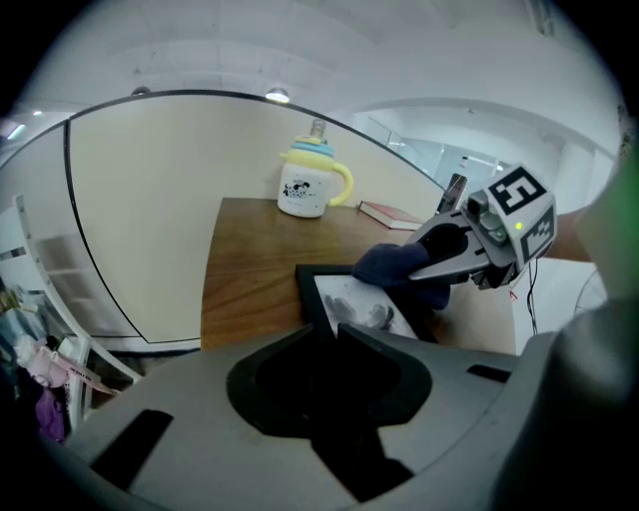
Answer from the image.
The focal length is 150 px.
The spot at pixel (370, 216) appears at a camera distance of 51.6 centimetres.
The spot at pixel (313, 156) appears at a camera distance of 26.9 centimetres.
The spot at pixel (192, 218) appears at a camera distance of 32.4 centimetres.
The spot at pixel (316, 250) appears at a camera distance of 23.1 centimetres.
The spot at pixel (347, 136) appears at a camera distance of 40.4 centimetres.
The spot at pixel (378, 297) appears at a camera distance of 15.7 centimetres.
